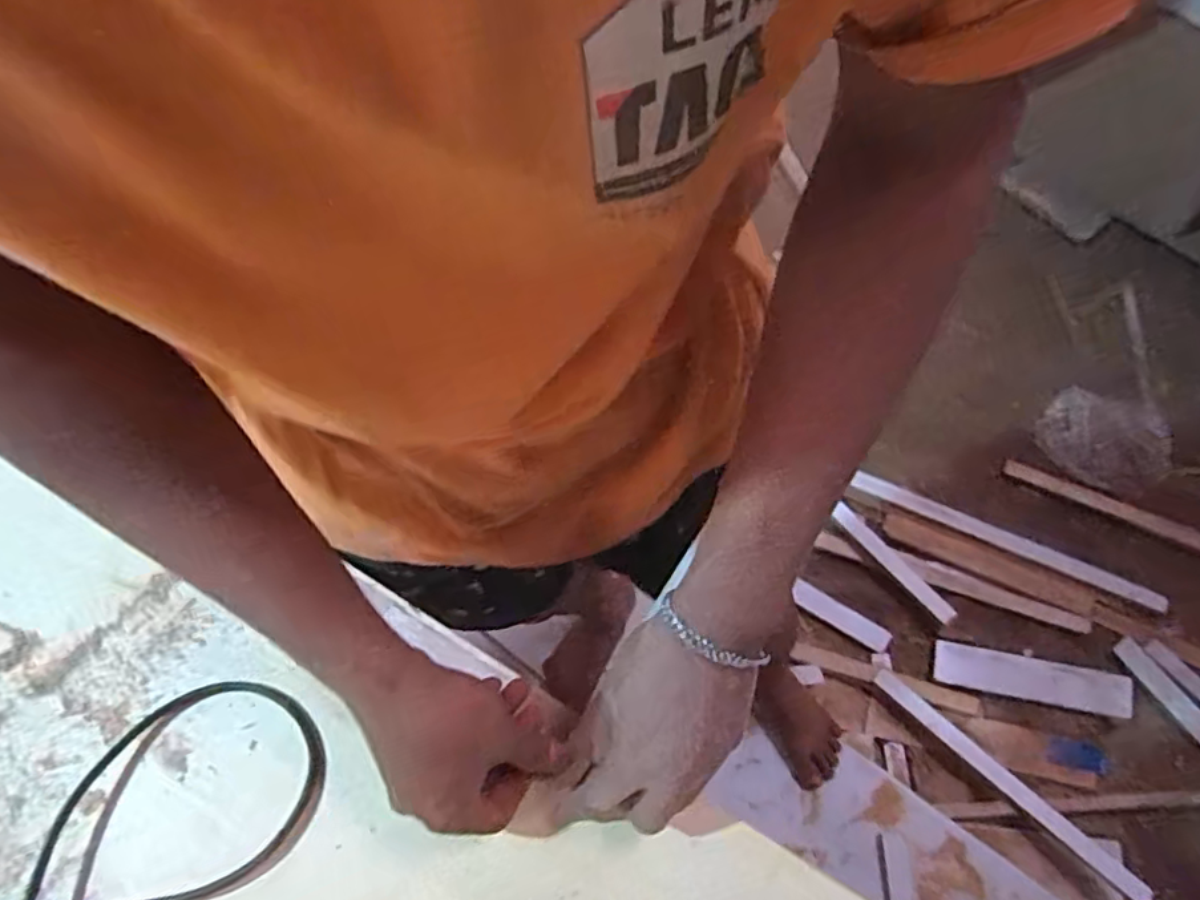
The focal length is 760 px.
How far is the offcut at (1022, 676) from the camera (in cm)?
132.4
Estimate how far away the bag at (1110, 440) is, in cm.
147.9
